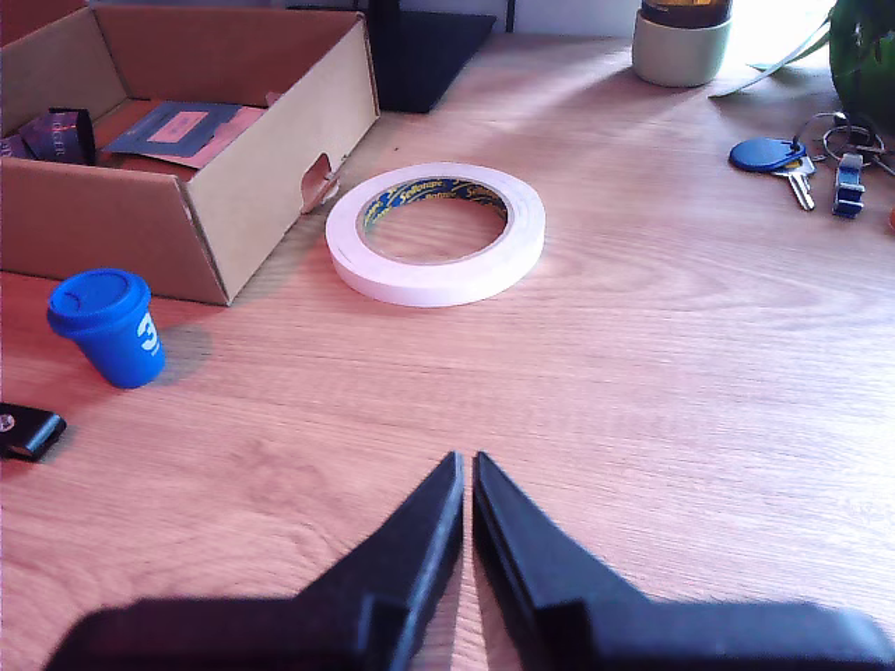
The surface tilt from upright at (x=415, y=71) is 88°.
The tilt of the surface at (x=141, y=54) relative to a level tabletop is 89°.
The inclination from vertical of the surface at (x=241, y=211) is 1°.
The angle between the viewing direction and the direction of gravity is 46°.
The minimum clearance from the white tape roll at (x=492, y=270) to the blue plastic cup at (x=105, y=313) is 7.9cm.
